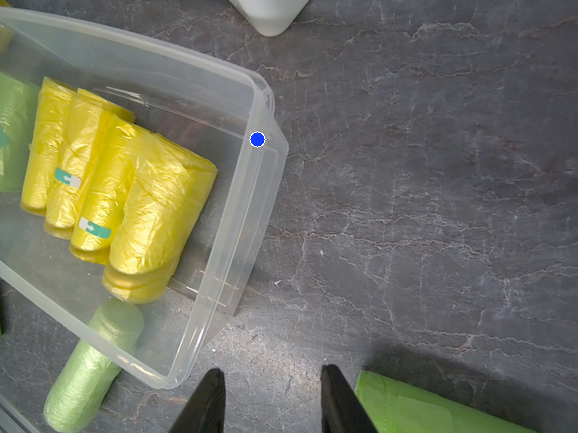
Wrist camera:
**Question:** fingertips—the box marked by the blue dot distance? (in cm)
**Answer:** 12.1

